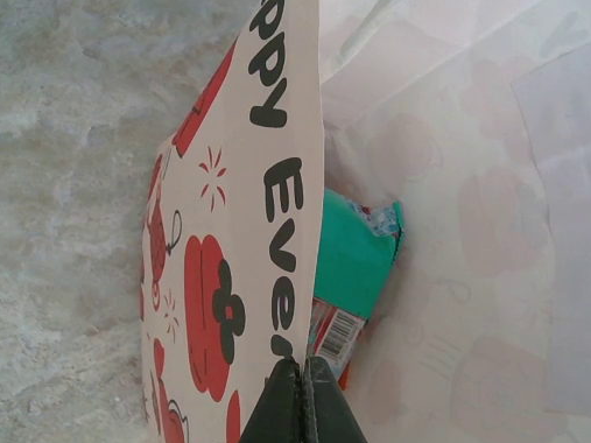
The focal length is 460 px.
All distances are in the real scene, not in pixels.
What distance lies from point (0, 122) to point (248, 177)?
0.272 meters

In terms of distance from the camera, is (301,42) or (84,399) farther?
(84,399)

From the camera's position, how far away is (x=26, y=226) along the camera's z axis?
301 mm

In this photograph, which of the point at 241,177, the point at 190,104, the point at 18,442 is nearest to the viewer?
the point at 241,177

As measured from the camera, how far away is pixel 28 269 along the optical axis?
0.975 ft

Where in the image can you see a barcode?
[333, 338]

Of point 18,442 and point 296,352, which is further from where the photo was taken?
point 18,442

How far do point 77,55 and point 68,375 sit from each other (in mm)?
229

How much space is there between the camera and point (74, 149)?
0.324 metres

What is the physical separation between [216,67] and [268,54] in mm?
292

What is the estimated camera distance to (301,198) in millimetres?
97

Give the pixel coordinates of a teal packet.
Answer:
(352, 255)

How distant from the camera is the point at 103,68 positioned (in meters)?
0.344

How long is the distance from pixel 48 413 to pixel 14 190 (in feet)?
0.481

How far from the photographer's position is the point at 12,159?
0.306 meters

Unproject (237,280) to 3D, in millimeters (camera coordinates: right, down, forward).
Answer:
(-16, 16, 125)

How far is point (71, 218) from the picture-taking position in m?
0.314

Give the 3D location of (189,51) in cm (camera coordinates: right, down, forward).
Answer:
(-8.8, -14.0, 37.7)

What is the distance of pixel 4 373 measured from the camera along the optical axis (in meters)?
0.280
